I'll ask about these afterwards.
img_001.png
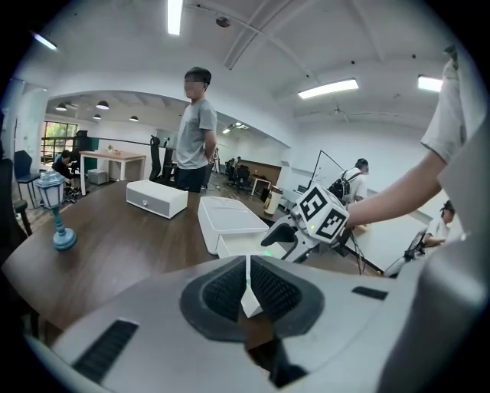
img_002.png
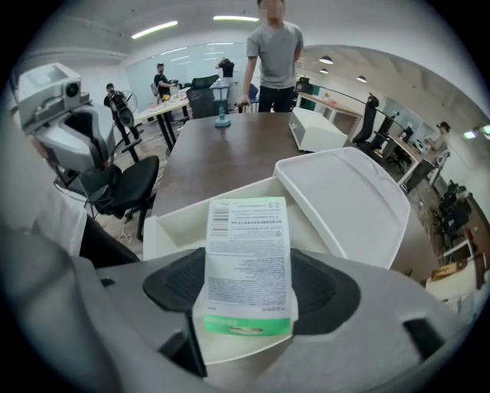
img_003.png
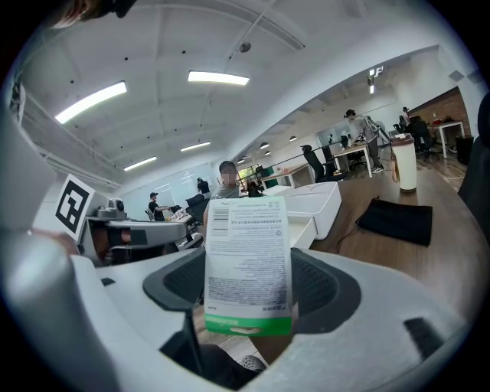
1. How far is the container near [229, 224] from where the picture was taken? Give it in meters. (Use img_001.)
About 0.34 m.
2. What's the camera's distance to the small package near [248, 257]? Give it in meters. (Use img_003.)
About 0.08 m.
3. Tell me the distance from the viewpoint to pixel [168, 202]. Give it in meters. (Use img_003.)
About 4.49 m.
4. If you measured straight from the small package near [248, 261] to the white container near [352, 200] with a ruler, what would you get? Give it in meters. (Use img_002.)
About 0.15 m.
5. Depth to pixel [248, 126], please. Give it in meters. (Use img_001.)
About 2.85 m.
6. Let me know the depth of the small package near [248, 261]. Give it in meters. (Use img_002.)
About 0.08 m.
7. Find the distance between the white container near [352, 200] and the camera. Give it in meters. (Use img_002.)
About 0.12 m.
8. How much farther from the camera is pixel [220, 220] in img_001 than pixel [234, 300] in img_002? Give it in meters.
0.27 m.
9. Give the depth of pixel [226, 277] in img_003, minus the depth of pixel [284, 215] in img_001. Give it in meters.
-0.75 m.
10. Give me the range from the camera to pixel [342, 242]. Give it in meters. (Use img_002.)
About 0.09 m.
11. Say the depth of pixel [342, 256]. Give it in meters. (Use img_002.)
About 0.08 m.
